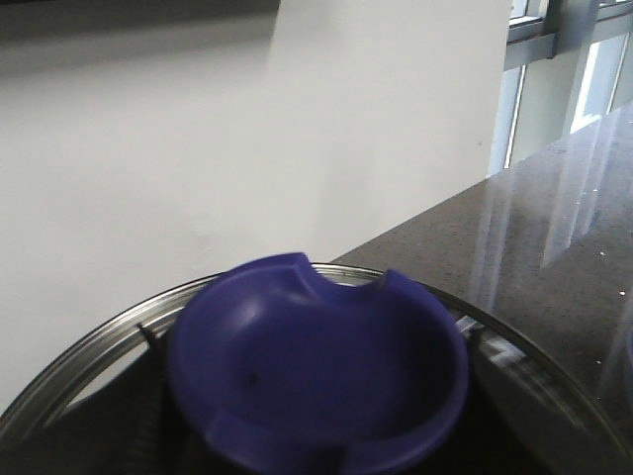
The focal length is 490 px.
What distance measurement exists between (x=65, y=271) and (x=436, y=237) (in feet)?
1.38

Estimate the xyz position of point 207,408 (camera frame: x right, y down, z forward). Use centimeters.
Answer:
(-1.6, 2.9, 7.4)

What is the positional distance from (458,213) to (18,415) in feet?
1.97

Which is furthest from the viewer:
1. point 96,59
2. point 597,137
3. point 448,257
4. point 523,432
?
point 597,137

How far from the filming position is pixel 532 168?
793mm

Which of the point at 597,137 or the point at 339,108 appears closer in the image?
the point at 339,108

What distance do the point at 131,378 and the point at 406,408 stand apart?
4.5cm

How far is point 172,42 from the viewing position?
1.164ft

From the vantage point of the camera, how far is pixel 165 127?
372mm

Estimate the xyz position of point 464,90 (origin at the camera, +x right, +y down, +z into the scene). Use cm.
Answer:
(19.2, -16.5, 63.7)

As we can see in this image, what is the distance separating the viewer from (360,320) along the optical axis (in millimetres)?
98

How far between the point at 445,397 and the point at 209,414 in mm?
38

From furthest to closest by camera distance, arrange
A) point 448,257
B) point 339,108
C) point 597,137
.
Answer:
point 597,137, point 448,257, point 339,108

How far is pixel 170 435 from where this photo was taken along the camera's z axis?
80 millimetres

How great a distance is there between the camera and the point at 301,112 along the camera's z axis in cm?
45.9

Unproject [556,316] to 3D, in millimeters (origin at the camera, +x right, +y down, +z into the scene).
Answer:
(235, 96, 482)

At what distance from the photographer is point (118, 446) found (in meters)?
0.06

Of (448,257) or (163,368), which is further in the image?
(448,257)

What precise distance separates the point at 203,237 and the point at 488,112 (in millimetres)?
469

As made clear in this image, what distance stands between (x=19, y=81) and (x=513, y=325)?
44.9 cm

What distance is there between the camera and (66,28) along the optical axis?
0.31m

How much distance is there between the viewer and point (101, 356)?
160 mm
